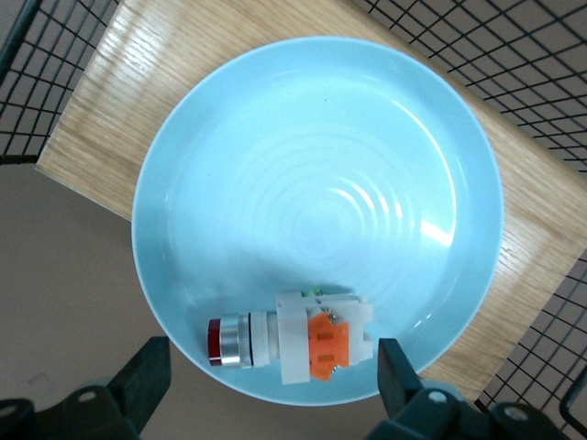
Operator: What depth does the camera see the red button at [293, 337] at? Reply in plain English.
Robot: The depth at the red button at [293, 337] is 0.169 m.
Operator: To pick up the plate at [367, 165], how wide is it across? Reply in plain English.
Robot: In reality, the plate at [367, 165] is 0.184 m wide.
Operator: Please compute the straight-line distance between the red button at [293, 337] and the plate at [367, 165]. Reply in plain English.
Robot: The direct distance between the red button at [293, 337] and the plate at [367, 165] works out to 0.095 m.
